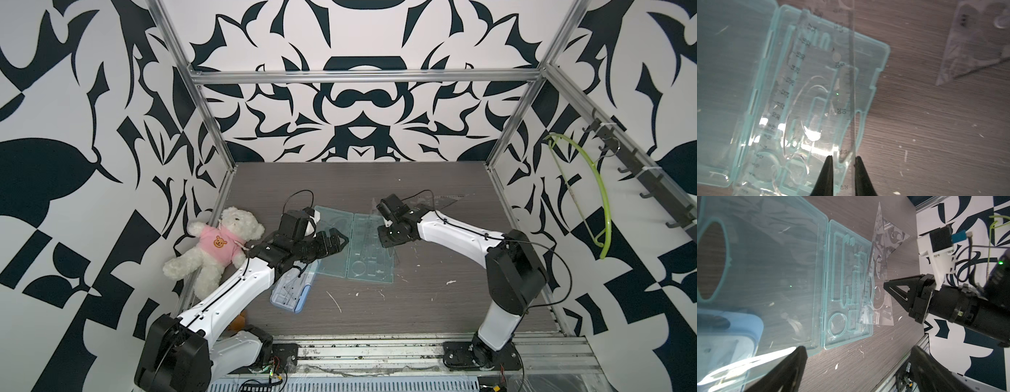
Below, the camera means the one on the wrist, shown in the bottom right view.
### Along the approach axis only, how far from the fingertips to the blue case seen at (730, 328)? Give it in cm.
4.3cm.

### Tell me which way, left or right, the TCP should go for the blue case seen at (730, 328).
Left.

